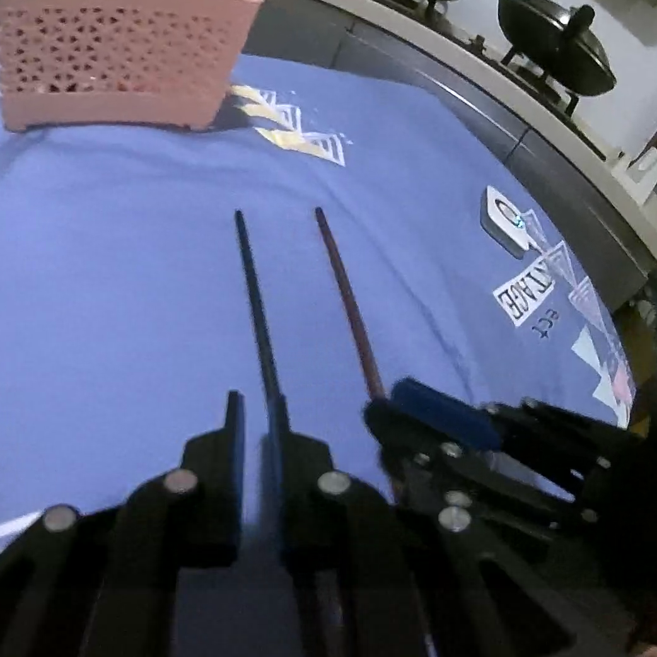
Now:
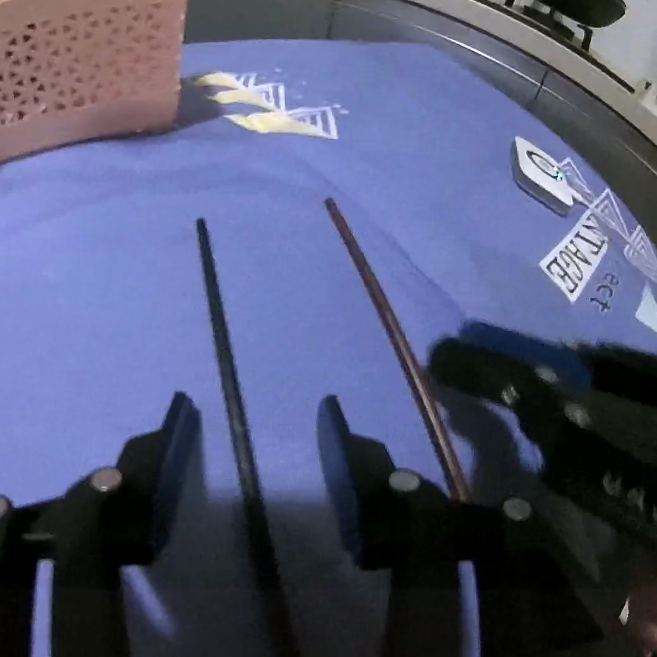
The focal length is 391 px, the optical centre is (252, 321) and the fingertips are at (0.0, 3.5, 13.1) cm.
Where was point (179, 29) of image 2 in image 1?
[239, 48]
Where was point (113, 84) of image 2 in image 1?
[173, 80]
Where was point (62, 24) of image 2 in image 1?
[148, 17]
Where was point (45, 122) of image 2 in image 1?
[105, 99]
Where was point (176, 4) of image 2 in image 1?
[244, 26]
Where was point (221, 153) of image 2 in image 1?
[254, 161]
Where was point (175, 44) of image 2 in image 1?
[233, 59]
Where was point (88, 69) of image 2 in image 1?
[156, 62]
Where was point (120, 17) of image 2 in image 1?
[197, 26]
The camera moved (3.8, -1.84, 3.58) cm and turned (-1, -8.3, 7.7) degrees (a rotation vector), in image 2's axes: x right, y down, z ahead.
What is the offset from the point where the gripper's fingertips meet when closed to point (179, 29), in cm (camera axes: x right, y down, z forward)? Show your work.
Match in image 1: (239, 48)
Lens distortion: too large to triangulate
Depth by eye ≈ 16.4 cm
Right of the camera ≈ -3.9 cm
Down from the camera ≈ -15.6 cm
From the fingertips = (right, down, depth) - fingertips = (-3.9, -15.6, 16.4) - (0.0, 3.5, 13.1) = (-3.9, -19.1, 3.3) cm
Would the fingertips close on that exact spot? no
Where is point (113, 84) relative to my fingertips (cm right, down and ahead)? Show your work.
Match in image 1: (173, 80)
Lens distortion: too large to triangulate
Depth by eye ≈ 17.9 cm
Right of the camera ≈ -7.8 cm
Down from the camera ≈ -13.2 cm
From the fingertips = (right, down, depth) - fingertips = (-7.8, -13.2, 17.9) - (0.0, 3.5, 13.1) = (-7.8, -16.7, 4.8) cm
Would the fingertips close on that exact spot? no
